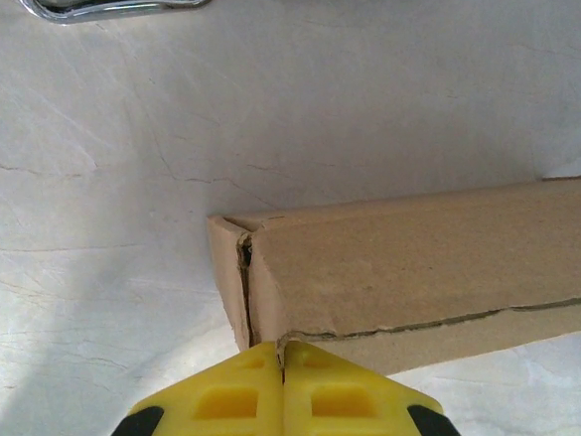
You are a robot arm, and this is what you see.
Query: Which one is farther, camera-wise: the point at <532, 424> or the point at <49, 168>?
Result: the point at <532, 424>
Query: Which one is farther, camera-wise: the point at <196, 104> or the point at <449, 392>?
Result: the point at <449, 392>
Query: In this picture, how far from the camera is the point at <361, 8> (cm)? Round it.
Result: 25 centimeters
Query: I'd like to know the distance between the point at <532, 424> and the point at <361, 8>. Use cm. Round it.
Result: 46 centimeters
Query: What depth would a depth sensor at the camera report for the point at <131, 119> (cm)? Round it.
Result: 24 centimeters
